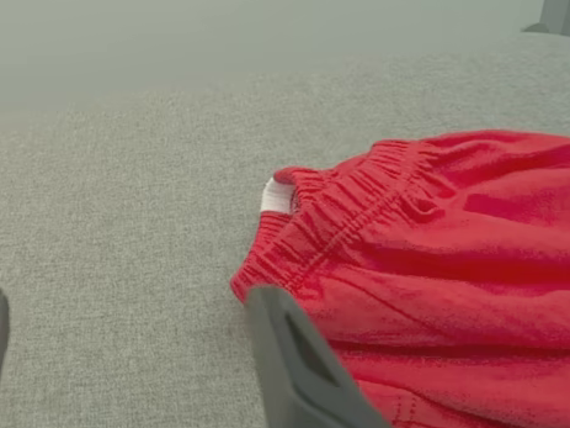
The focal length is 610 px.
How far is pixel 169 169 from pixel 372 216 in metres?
0.148

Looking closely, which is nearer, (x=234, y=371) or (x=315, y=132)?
(x=234, y=371)

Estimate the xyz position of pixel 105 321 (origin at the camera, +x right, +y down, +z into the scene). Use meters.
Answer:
(-0.071, 0.043, 0.237)

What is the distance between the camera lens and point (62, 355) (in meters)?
0.223

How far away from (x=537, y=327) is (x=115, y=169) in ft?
0.712

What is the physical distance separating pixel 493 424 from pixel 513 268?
0.049m

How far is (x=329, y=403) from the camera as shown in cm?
8.4

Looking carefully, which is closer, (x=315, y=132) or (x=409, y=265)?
(x=409, y=265)

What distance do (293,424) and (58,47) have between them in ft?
2.250

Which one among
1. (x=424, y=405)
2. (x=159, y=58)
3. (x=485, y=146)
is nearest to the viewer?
(x=424, y=405)

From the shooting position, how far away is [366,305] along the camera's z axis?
7.91 inches

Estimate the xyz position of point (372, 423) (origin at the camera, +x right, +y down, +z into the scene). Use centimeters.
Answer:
(1.1, 2.7, 8.3)

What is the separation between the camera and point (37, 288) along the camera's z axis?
251 mm

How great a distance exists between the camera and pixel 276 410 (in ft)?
0.296

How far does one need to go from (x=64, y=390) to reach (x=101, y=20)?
1.833 feet

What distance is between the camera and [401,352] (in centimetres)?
20.7

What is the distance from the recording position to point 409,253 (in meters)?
0.208

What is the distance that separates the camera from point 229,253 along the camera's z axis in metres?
0.269

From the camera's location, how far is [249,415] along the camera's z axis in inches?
8.22

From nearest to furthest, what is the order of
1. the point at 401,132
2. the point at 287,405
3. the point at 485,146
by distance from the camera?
the point at 287,405 → the point at 485,146 → the point at 401,132

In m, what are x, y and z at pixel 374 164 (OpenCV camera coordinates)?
(0.030, -0.017, 0.235)

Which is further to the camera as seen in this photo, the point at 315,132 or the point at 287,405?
the point at 315,132

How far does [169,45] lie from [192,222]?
0.474m
